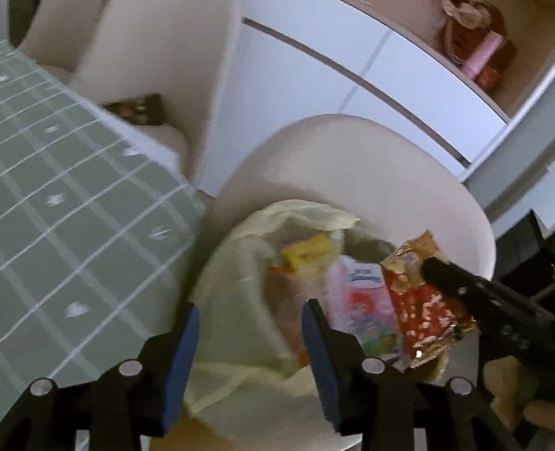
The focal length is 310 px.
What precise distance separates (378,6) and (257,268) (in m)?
1.06

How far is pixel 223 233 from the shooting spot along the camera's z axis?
1.010 ft

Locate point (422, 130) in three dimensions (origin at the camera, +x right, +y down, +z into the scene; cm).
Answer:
(42.8, -27.9, 79.8)

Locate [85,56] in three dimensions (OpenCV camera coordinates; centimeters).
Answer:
(-52.4, -48.9, 63.9)

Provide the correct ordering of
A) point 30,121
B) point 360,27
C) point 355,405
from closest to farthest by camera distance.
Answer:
point 355,405 < point 30,121 < point 360,27

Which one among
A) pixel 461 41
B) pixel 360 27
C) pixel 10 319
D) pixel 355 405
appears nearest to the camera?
pixel 355 405

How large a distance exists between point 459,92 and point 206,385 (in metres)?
0.88

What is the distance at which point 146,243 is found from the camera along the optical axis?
0.792 ft

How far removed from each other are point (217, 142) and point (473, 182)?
259.0 cm

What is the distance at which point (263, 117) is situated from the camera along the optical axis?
97.3 centimetres

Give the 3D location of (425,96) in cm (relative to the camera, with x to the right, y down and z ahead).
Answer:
(42.1, -36.1, 73.1)

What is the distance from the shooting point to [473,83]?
2.174 ft

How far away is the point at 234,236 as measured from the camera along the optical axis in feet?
0.82

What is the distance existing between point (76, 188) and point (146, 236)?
88 mm

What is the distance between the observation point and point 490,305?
0.502ft

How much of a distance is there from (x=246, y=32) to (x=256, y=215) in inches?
30.92

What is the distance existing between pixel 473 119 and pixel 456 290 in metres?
0.76

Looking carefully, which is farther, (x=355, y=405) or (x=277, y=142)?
(x=277, y=142)

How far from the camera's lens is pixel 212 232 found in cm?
30.8

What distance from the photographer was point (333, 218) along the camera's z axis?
31.3cm

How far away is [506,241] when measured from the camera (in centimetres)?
144.0

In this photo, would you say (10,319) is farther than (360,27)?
No
